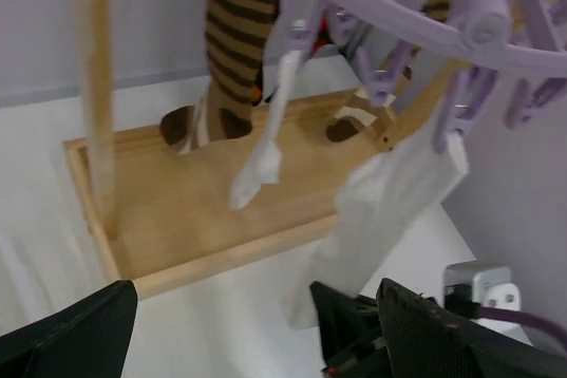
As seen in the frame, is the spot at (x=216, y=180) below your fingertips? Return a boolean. False.
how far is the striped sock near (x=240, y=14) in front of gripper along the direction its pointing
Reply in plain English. In the gripper's forward direction, the gap from the tips to the striped sock near (x=240, y=14) measures 0.34 m.
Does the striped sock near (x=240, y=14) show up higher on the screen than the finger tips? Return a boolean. True.
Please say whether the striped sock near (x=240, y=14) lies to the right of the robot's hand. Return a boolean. false
